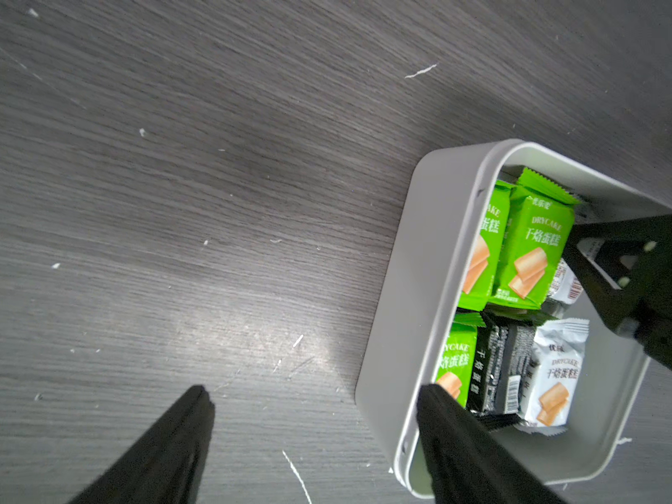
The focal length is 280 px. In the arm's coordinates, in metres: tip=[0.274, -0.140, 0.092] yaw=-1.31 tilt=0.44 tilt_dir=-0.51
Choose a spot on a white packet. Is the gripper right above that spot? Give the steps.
White packet: pixel (558, 347)
Spot straight below the gripper: (264, 313)
Gap right in the picture ≈ 0.205 m
Gap up in the picture ≈ -0.037 m
Picture right, in the arm's axes = (cos(yaw), sin(yaw)) = (cos(-1.31), sin(-1.31)) = (0.258, -0.966)
Picture up, in the arm's axes = (-sin(yaw), cos(yaw)) = (0.966, 0.258)
Move = gap right · picture right + gap up · picture up = 0.205 · (0.258, -0.966) + (-0.037) · (0.966, 0.258) = (0.017, -0.208) m
Goal = tip + move = (0.274, -0.140) + (0.017, -0.208) = (0.291, -0.348) m
Length of the move = √(0.017² + (-0.208)²) = 0.209 m
Lined up (within 0.02 m)? 0.209 ≥ 0.02, so no
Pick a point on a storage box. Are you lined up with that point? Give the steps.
Storage box: pixel (454, 175)
Spot straight below the gripper: (264, 313)
Gap right in the picture ≈ 0.093 m
Gap up in the picture ≈ 0.074 m
Picture right, in the arm's axes = (cos(yaw), sin(yaw)) = (cos(-1.31), sin(-1.31)) = (0.258, -0.966)
Picture up, in the arm's axes = (-sin(yaw), cos(yaw)) = (0.966, 0.258)
Move = gap right · picture right + gap up · picture up = 0.093 · (0.258, -0.966) + 0.074 · (0.966, 0.258) = (0.095, -0.071) m
Goal = tip + move = (0.274, -0.140) + (0.095, -0.071) = (0.369, -0.211) m
Length of the move = √(0.095² + (-0.071)²) = 0.119 m
Lined up (within 0.02 m)? 0.119 ≥ 0.02, so no
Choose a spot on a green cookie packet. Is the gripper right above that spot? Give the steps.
Green cookie packet: pixel (454, 371)
Spot straight below the gripper: (264, 313)
Gap right in the picture ≈ 0.109 m
Gap up in the picture ≈ -0.034 m
Picture right, in the arm's axes = (cos(yaw), sin(yaw)) = (cos(-1.31), sin(-1.31)) = (0.258, -0.966)
Picture up, in the arm's axes = (-sin(yaw), cos(yaw)) = (0.966, 0.258)
Move = gap right · picture right + gap up · picture up = 0.109 · (0.258, -0.966) + (-0.034) · (0.966, 0.258) = (-0.005, -0.114) m
Goal = tip + move = (0.274, -0.140) + (-0.005, -0.114) = (0.269, -0.254) m
Length of the move = √((-0.005)² + (-0.114)²) = 0.114 m
Lined up (within 0.02 m)? 0.114 ≥ 0.02, so no
